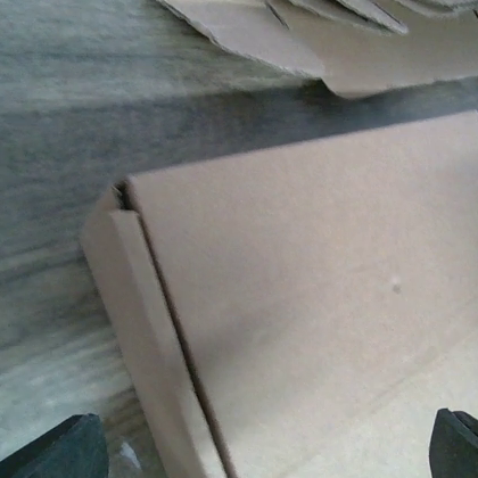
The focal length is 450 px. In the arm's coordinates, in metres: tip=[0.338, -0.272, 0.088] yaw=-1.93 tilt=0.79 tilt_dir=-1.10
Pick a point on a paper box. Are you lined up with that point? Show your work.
Paper box: at (308, 296)
Spot straight below the gripper: (213, 420)
Offset right in the image ≈ 0.033 m
Offset up in the image ≈ 0.033 m
Image right, in the arm's axes = (cos(yaw), sin(yaw)) = (cos(-1.93), sin(-1.93)) = (-0.352, -0.936)
Image up, in the arm's axes = (-sin(yaw), cos(yaw)) = (0.936, -0.352)
Move = offset right * image right + offset up * image up = 0.033 * (-0.352, -0.936) + 0.033 * (0.936, -0.352) = (0.019, -0.043) m
New position = tip + move = (0.338, -0.272) + (0.019, -0.043) = (0.357, -0.315) m
Distance to move = sqrt(0.019^2 + (-0.043)^2) = 0.047 m
Lined up (within 0.02 m)? 0.047 >= 0.02, so no
